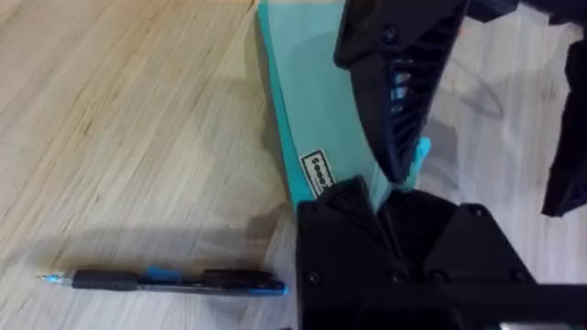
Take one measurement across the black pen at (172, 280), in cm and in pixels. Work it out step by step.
Real size ≈ 14.5 cm
Edge pixels: (42, 278), (283, 283)
Size in pixels = √((283 − 42)² + (283 − 278)²) = 241 px
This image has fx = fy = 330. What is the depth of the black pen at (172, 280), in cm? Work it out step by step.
Distance = focal length × real size ÷ size in pixels = 330 × 14.5 ÷ 241 = 19.9 cm
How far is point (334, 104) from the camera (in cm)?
20.6
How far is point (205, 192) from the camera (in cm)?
24.0
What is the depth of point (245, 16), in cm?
29.9
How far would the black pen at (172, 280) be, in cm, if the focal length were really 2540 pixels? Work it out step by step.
Distance = focal length × real size ÷ size in pixels = 2540 × 14.5 ÷ 241 = 152.8 cm
